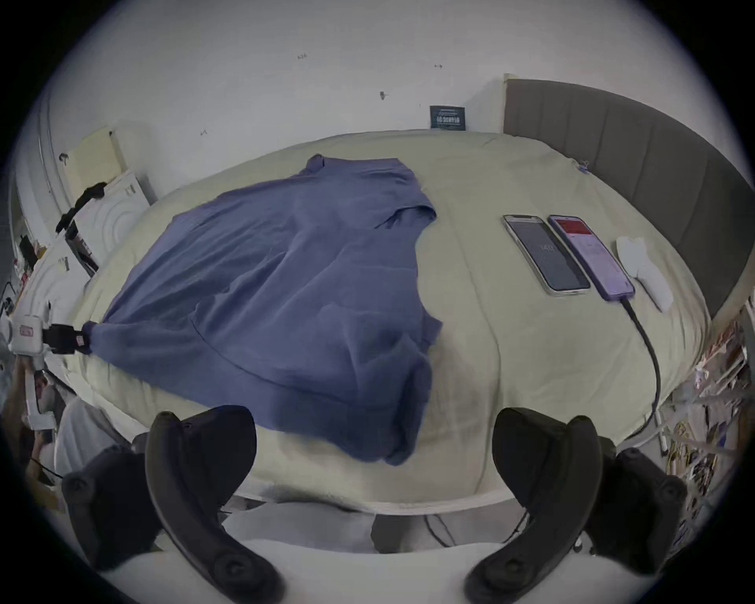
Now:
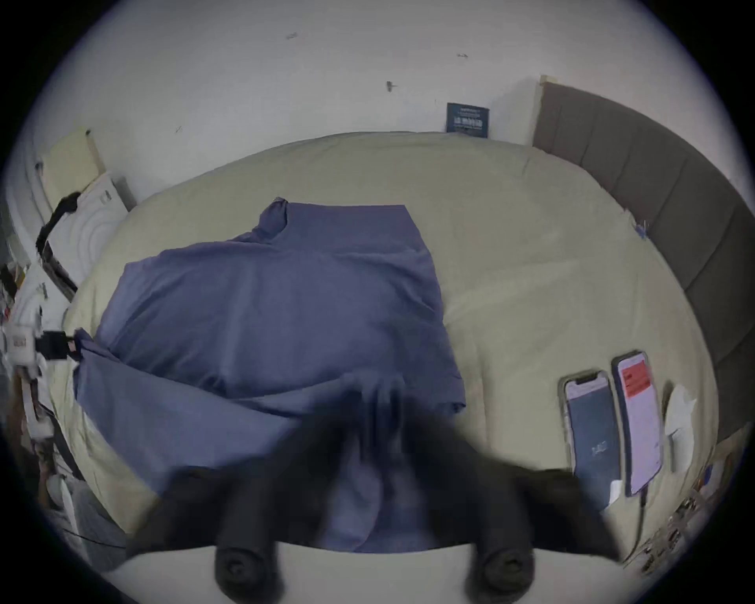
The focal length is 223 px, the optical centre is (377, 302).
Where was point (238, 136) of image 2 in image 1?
[261, 142]
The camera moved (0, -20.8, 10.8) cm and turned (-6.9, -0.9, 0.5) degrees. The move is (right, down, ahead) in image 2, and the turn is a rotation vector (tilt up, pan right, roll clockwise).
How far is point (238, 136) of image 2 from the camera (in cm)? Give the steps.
Same point in image 1: (261, 142)
Lens distortion: too large to triangulate
Estimated depth ≈ 65.4 cm
